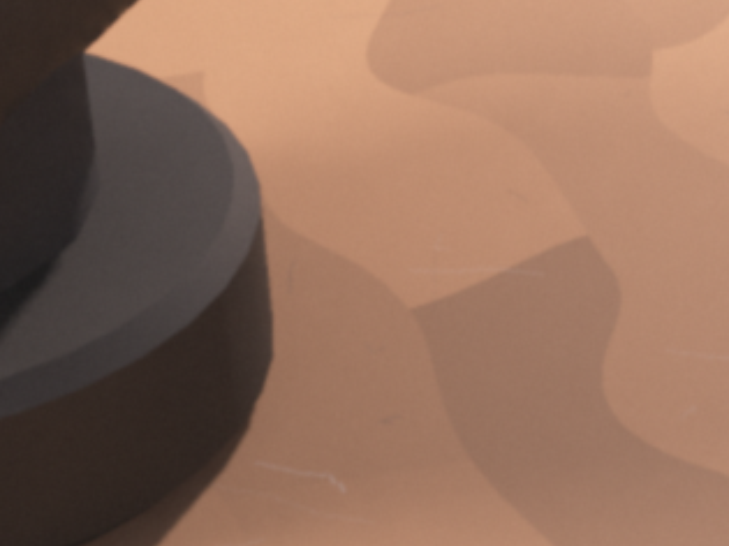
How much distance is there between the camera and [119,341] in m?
0.444

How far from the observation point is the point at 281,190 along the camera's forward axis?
0.546m

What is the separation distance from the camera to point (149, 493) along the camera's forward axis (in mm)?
457

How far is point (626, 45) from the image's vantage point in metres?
0.586

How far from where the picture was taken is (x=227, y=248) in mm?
466

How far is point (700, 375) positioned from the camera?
485 mm

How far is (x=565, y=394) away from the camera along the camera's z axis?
19.02 inches

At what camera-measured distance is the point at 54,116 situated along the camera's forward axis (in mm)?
455
